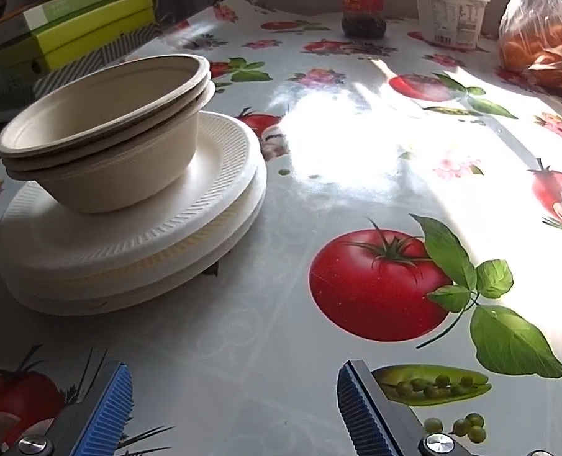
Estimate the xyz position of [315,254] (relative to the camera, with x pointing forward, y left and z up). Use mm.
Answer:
(188, -17, -13)

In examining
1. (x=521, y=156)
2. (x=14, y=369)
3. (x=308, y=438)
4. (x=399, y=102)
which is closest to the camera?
(x=308, y=438)

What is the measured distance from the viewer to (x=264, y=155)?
0.853 feet

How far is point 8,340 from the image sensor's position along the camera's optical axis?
158 mm

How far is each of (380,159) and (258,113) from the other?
0.12 m

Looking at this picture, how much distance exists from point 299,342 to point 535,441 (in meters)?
0.11

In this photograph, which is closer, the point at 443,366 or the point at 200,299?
the point at 443,366

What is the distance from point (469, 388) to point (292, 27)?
60.1 cm

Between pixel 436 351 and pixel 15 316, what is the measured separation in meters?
0.21

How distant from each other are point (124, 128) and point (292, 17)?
61.5 cm

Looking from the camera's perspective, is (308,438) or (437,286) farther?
(437,286)

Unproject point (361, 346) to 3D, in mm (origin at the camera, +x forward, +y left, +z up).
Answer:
(148, -33, -47)

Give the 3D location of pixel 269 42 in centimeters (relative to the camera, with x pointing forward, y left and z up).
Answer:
(50.2, 0.9, 26.7)

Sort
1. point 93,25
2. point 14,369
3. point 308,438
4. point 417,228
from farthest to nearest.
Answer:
point 93,25 > point 417,228 > point 14,369 > point 308,438

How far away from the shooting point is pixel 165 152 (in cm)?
18.3

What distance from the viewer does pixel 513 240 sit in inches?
7.28

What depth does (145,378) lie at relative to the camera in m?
0.14

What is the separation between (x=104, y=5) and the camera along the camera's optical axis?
0.53m

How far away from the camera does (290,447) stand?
11.8cm

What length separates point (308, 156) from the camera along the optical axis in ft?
0.84

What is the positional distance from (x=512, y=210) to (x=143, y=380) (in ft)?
0.73

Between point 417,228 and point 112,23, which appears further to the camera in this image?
point 112,23

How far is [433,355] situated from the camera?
141 mm
